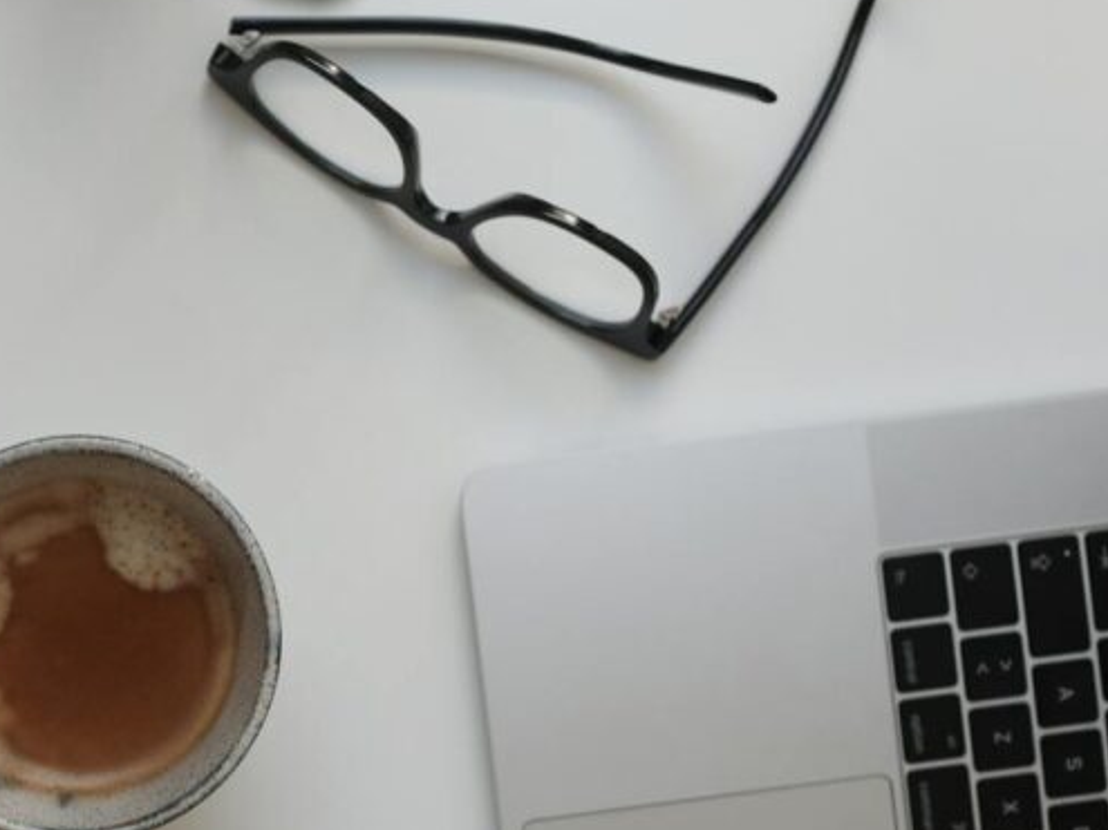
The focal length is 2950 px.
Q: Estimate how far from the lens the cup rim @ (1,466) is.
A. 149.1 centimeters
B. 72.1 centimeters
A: B. 72.1 centimeters
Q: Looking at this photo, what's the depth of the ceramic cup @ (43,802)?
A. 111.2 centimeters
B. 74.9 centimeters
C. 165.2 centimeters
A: B. 74.9 centimeters
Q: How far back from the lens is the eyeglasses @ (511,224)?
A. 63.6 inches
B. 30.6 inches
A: B. 30.6 inches
